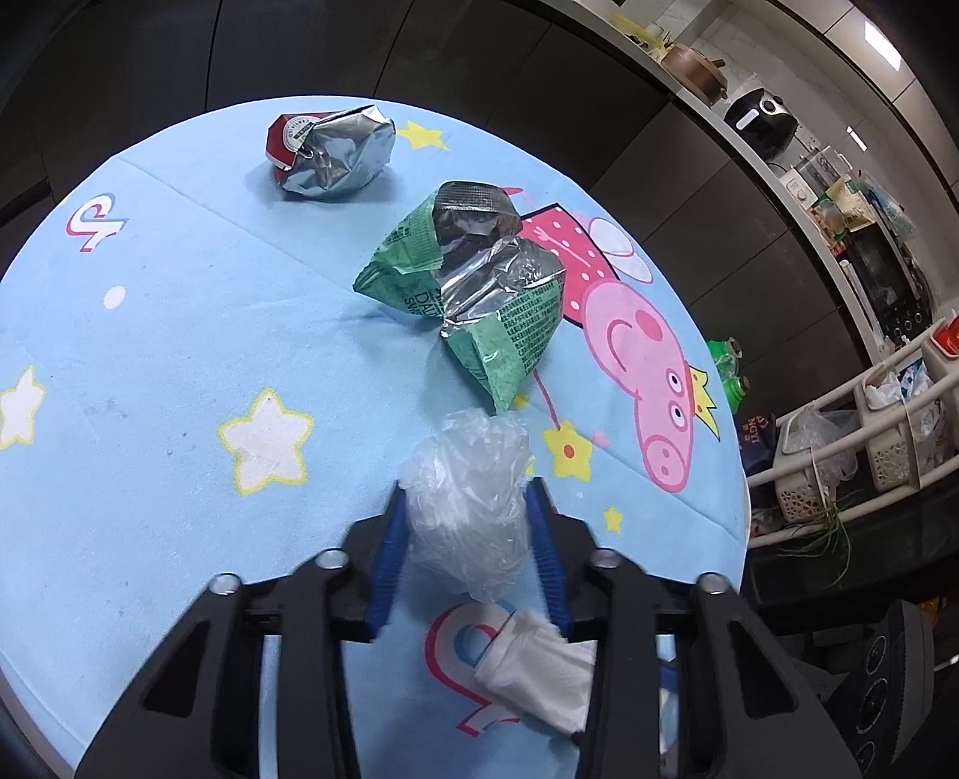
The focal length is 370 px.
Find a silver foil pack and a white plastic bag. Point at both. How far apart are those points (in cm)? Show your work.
Silver foil pack: at (324, 155), depth ≈ 15.6 cm
White plastic bag: at (461, 480), depth ≈ 10.9 cm
Difference in the image plane ≈ 17.6 cm
Depth difference = 15.6 - 10.9 = 4.7 cm
Straight-line distance = √(difference in the image plane² + depth difference²) = √(17.6² + 4.7²) = 18.2 cm
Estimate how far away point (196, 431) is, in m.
0.110
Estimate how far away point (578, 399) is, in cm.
19.3
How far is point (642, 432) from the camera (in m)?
0.206
